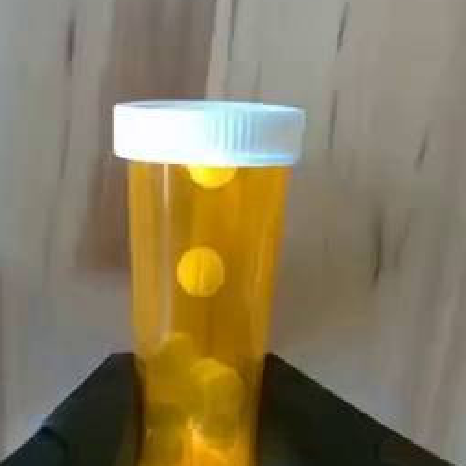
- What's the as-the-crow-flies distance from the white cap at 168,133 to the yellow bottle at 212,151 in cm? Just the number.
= 0.7
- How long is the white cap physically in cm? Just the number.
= 2.8
